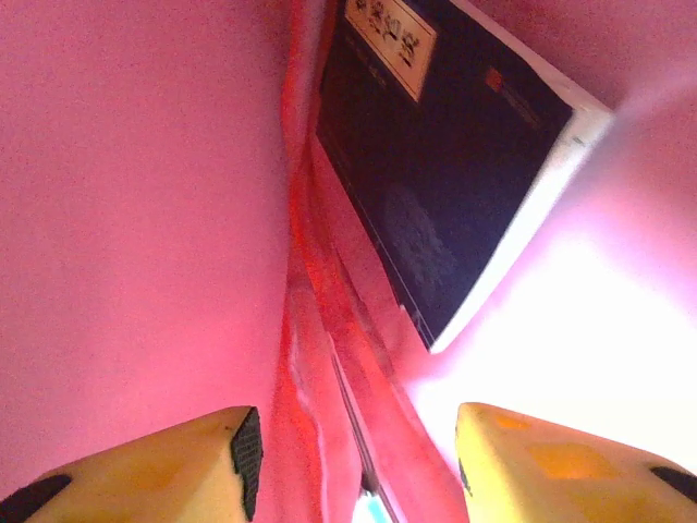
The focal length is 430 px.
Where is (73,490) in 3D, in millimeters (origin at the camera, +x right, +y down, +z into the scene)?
(-40, 33, 60)

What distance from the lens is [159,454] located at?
71 millimetres

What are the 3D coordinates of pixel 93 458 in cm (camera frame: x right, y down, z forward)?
(-4.3, 3.3, 7.0)

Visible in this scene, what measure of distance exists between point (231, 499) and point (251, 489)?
0.045ft

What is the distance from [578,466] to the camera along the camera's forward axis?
2.76 inches

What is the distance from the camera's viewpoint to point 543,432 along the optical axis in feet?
0.244

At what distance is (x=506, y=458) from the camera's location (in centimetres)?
6.6

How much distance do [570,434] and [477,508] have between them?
0.91 inches

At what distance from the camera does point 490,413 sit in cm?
8.3

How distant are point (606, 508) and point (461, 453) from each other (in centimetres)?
3.6

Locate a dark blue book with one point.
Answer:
(436,207)

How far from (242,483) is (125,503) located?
2.6cm

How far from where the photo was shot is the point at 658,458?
0.065m

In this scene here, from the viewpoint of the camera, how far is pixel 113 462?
0.067 metres

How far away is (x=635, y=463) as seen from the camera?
63 mm
